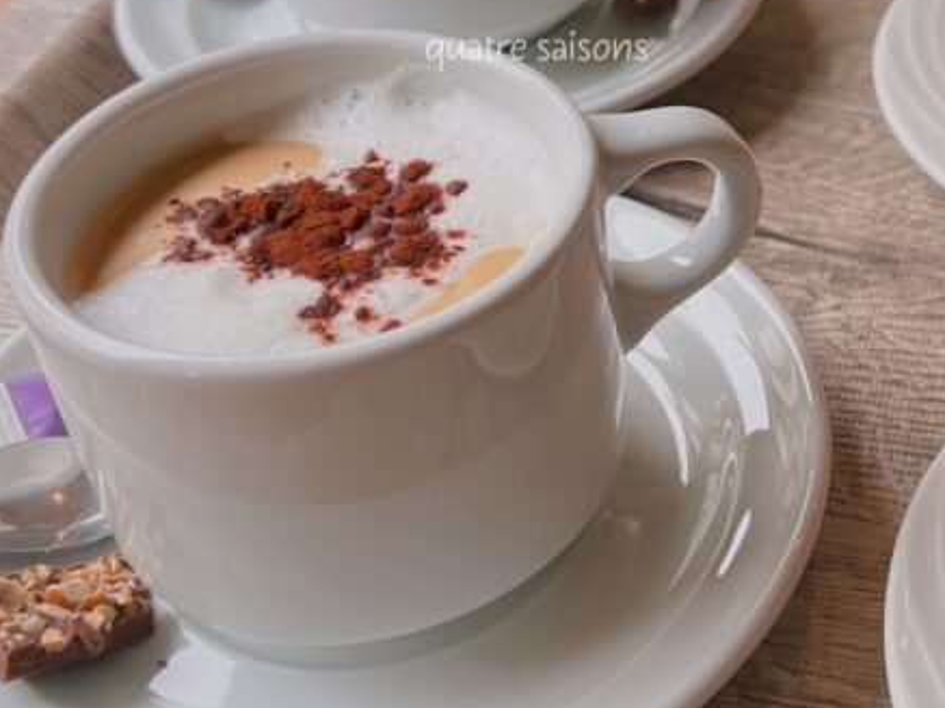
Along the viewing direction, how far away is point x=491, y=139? 41.5 cm
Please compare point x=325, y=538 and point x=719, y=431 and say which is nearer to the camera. point x=325, y=538
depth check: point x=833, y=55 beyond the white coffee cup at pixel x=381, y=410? yes
